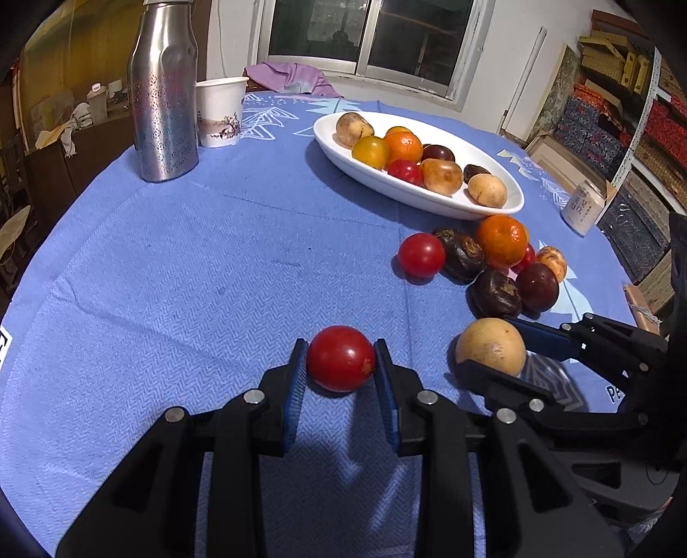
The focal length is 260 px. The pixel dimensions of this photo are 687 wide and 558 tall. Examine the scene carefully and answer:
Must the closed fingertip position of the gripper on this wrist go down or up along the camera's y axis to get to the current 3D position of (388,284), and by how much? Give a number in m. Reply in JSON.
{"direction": "up", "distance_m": 0.034}

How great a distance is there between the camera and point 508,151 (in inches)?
19.20

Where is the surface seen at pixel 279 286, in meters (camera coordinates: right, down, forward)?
(-0.035, 0.002, 0.152)

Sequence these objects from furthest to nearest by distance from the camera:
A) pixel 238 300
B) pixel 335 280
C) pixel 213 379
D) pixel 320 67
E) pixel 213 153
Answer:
pixel 320 67
pixel 213 153
pixel 335 280
pixel 238 300
pixel 213 379

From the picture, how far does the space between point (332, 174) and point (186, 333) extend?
0.197 metres

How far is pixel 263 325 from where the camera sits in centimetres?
13.4

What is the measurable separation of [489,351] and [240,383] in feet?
0.407

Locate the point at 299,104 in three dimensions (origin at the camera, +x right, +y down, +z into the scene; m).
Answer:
(-0.075, -0.333, 0.407)

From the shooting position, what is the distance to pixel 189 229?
169 millimetres

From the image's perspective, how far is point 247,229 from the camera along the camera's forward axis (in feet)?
0.584

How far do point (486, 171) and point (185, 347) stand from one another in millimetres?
342

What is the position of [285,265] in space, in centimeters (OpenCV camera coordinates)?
(-3.4, -1.1, 16.2)

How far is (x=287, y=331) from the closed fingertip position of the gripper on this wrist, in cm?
2.8

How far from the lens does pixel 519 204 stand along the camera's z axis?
212mm

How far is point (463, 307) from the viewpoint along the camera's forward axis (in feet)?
0.543

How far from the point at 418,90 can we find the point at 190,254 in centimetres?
149.5

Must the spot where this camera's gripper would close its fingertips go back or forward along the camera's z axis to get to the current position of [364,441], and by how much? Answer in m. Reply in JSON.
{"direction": "back", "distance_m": 0.027}

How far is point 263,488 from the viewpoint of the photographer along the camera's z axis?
82mm

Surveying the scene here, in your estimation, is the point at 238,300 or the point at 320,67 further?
the point at 320,67

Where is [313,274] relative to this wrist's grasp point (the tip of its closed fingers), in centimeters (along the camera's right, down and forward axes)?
(-1.6, -4.0, 3.1)

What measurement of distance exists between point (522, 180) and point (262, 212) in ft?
1.561

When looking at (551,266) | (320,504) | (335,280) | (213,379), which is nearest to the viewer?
(320,504)

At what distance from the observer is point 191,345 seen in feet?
0.383

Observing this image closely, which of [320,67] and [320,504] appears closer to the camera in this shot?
[320,504]

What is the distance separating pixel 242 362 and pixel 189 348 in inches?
1.15

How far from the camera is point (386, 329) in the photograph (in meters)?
0.145

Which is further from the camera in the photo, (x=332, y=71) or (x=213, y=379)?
(x=332, y=71)
